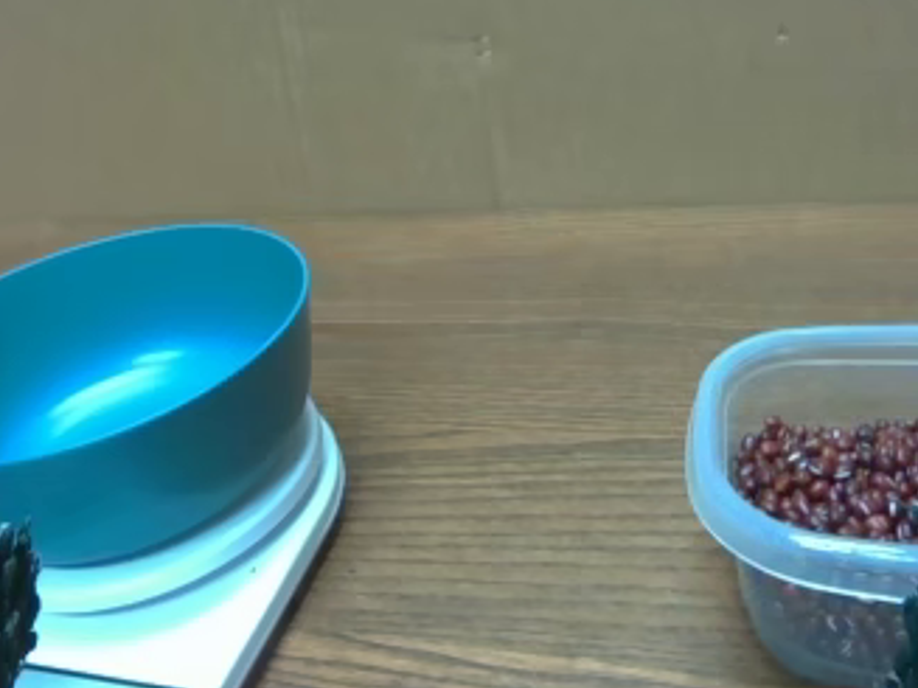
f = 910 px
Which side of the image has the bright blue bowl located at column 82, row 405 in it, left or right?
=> left
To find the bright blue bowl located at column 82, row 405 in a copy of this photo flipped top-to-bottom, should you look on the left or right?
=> left
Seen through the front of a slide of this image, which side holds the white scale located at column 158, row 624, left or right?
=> left
